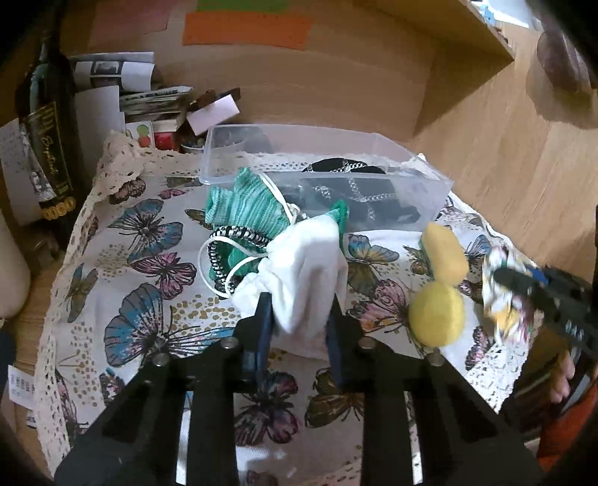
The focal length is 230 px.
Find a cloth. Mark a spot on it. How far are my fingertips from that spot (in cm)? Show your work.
Where the fingertips would meet: at (298, 301), depth ≈ 13.1 cm
Cloth: at (304, 268), depth ≈ 10.4 cm
Forward = object depth - fingertip depth = 10.4 - 13.1 = -2.7 cm
Right of the fingertips ≈ 0.3 cm
Down from the fingertips ≈ -2.2 cm
Distance = √(forward² + right² + down²) = √((-2.7)² + 0.3² + (-2.2)²) = 3.5 cm
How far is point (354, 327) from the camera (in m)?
0.089
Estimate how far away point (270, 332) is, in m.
0.094
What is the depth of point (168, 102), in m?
0.205
